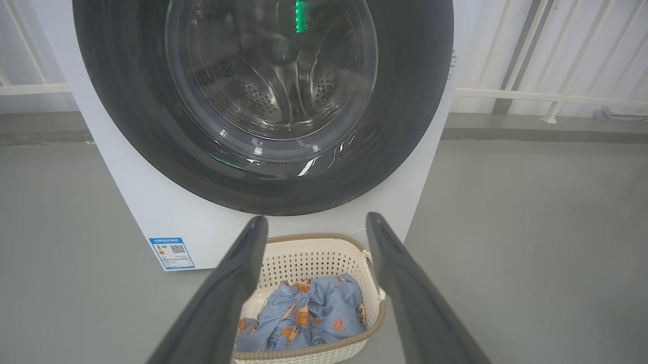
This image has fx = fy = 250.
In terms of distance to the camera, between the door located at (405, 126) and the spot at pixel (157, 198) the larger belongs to the spot at pixel (157, 198).
